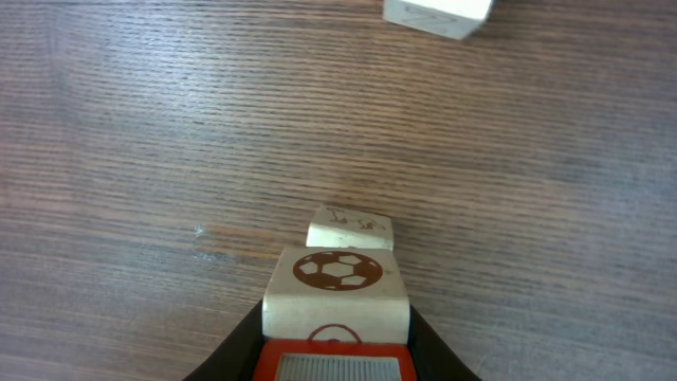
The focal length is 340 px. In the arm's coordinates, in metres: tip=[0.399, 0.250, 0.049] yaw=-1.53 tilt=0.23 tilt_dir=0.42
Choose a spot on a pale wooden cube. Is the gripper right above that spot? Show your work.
Pale wooden cube: pixel (334, 297)
Spot straight below the gripper: (334, 315)
Error right in the picture ≈ 0.002 m
Error up in the picture ≈ 0.016 m
Picture right, in the arm's axes = (cos(yaw), sin(yaw)) = (cos(-1.53), sin(-1.53)) = (0.041, -0.999)
Picture up, in the arm's axes = (-sin(yaw), cos(yaw)) = (0.999, 0.041)
Move = error right × picture right + error up × picture up = 0.002 × (0.041, -0.999) + 0.016 × (0.999, 0.041) = (0.016, -0.001) m
New position = tip + move = (0.399, 0.250) + (0.016, -0.001) = (0.415, 0.249) m
Distance to move = √(0.016² + (-0.001)²) = 0.016 m
Lined up (within 0.02 m)? 0.016 < 0.02, so yes
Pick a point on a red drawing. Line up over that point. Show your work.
Red drawing: pixel (330, 270)
Spot straight below the gripper: (334, 315)
Error right in the picture ≈ 0.000 m
Error up in the picture ≈ 0.016 m
Picture right, in the arm's axes = (cos(yaw), sin(yaw)) = (cos(-1.53), sin(-1.53)) = (0.041, -0.999)
Picture up, in the arm's axes = (-sin(yaw), cos(yaw)) = (0.999, 0.041)
Move = error right × picture right + error up × picture up = 0.000 × (0.041, -0.999) + 0.016 × (0.999, 0.041) = (0.016, 0.001) m
New position = tip + move = (0.399, 0.250) + (0.016, 0.001) = (0.415, 0.251) m
Distance to move = √(0.016² + 0.001²) = 0.016 m
Already lined up (within 0.02 m)? 0.016 < 0.02, so yes
